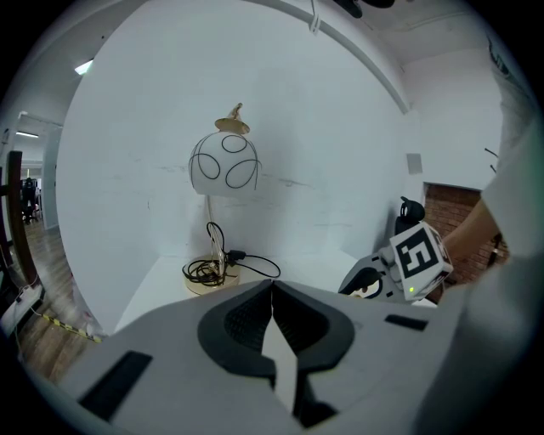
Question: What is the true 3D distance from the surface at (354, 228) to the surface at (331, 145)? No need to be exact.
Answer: 47 cm

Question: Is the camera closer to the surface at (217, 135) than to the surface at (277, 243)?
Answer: yep

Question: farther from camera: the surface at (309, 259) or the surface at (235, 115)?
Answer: the surface at (309, 259)

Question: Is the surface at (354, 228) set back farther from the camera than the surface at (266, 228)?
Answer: yep

